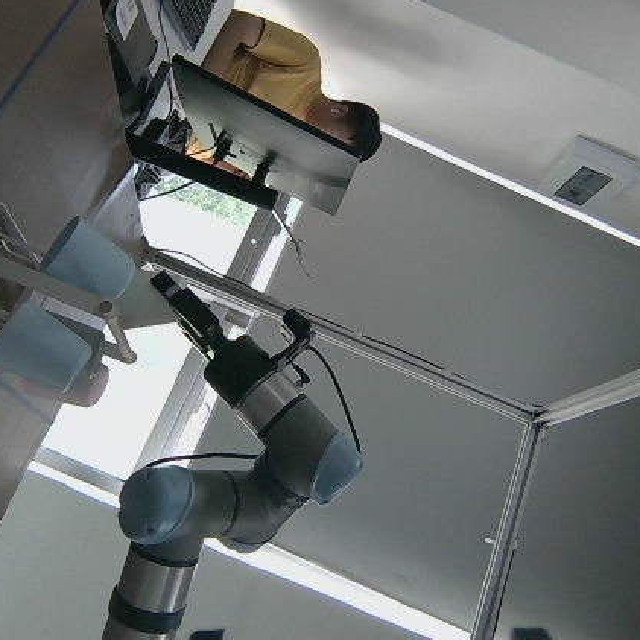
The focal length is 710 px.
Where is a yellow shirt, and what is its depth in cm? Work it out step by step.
Location: (277, 70)
Opposite edges: (242, 47), (319, 86)
Apparent span = sqrt((319 - 242)^2 + (86 - 47)^2) = 86 px
Real span: about 27.2 cm
Depth = focal length * real span / apparent span = 710 * 27.2 / 86 = 224.6 cm
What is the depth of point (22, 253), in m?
0.877
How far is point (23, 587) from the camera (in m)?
2.291
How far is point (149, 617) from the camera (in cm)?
71.4
